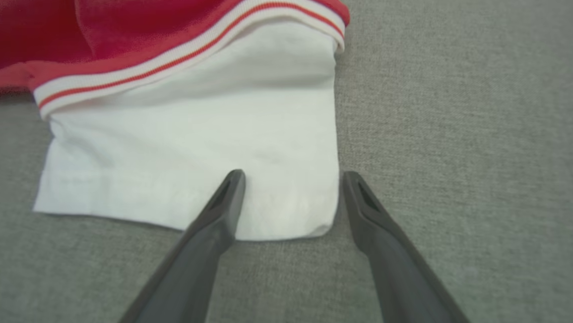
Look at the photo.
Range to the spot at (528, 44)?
I'd say 13.7 cm.

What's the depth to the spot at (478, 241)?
The depth is 8.7 cm.

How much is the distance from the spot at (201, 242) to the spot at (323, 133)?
Roughly 6.7 cm.

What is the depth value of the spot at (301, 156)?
Depth: 10.5 cm.

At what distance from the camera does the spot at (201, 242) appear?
7.2 cm or so.

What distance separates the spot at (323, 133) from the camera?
About 11.0 cm.

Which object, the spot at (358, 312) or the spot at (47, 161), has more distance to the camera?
I'd go with the spot at (47, 161).

